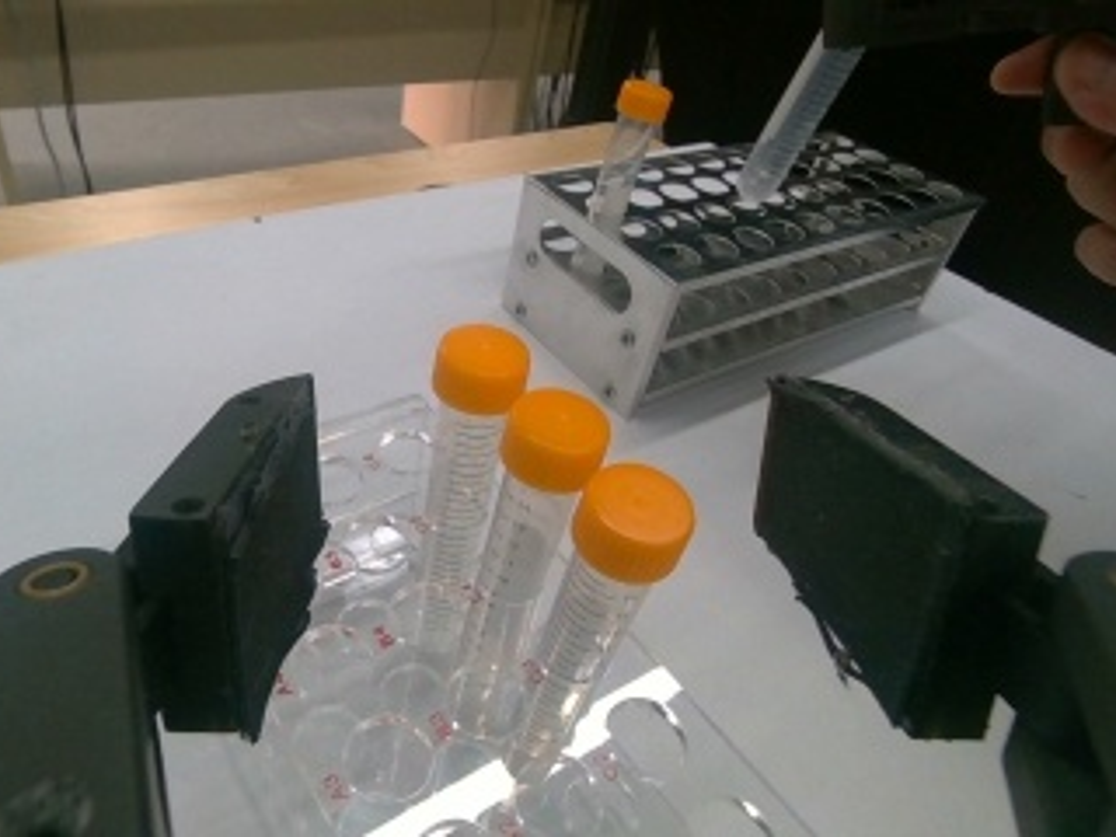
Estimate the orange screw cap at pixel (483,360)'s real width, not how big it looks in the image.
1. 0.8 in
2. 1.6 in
1. 0.8 in

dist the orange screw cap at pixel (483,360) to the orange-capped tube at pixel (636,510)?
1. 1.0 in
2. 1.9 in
2. 1.9 in

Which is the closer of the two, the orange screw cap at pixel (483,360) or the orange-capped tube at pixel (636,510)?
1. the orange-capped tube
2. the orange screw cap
1. the orange-capped tube

